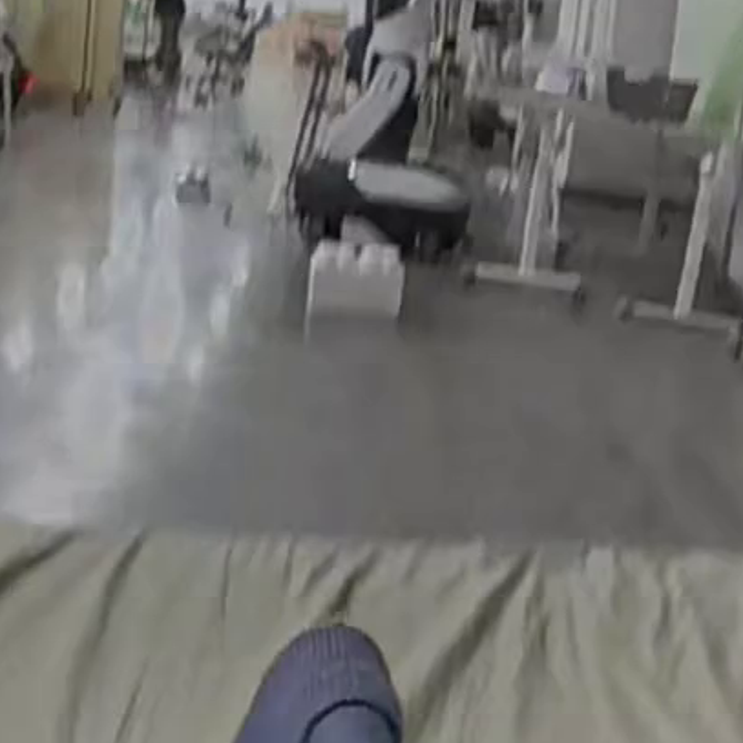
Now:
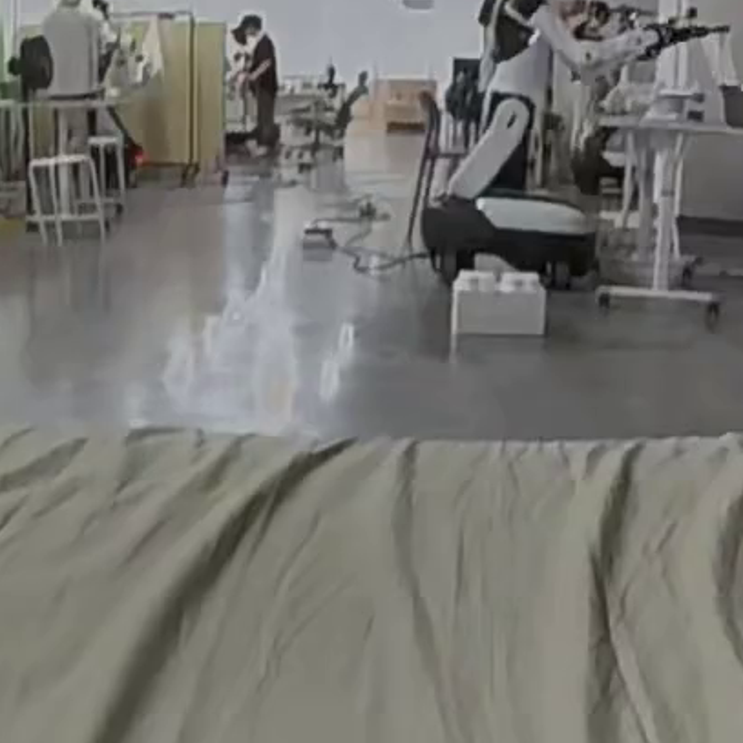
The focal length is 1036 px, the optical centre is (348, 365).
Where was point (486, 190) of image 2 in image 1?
[360, 154]
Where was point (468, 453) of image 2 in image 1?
[191, 555]
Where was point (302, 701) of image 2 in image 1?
out of view
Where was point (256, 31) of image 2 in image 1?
out of view
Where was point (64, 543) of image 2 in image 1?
out of view
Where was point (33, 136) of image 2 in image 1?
out of view
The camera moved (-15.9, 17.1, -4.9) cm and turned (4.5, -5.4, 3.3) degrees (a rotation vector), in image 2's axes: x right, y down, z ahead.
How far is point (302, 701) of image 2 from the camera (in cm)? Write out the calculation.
Same point in image 1: out of view, so can't triangulate
Depth ≈ 56.8 cm
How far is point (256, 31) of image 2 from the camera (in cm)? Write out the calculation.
Same point in image 1: out of view, so can't triangulate
Depth ≈ 689.6 cm
